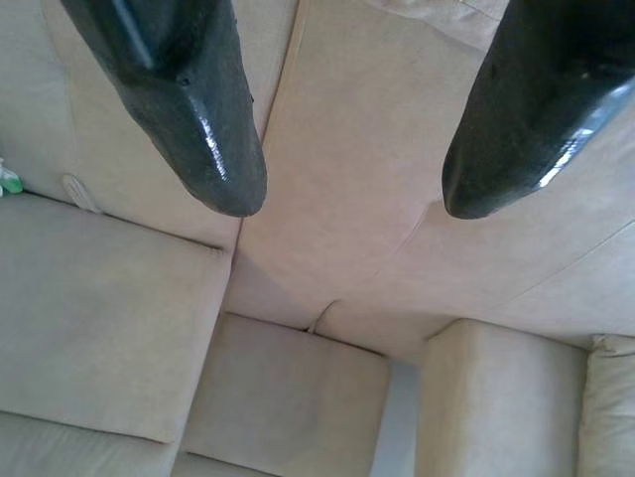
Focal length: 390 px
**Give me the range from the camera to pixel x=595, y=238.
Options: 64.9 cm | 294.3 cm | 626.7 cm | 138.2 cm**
64.9 cm

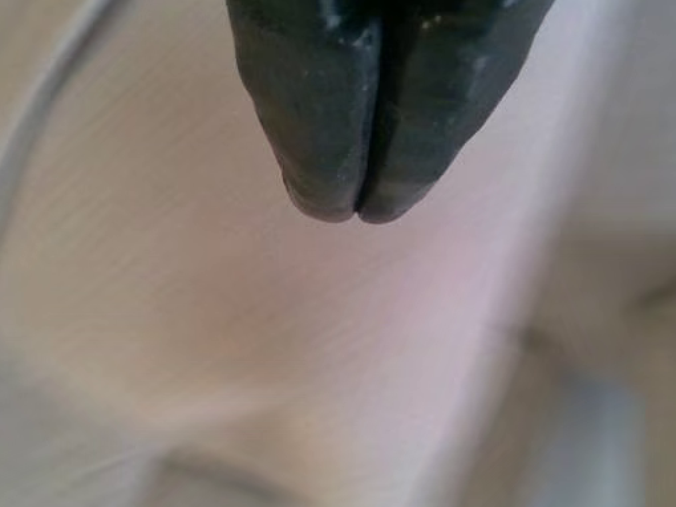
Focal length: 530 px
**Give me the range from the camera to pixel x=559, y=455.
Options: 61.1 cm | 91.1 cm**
91.1 cm

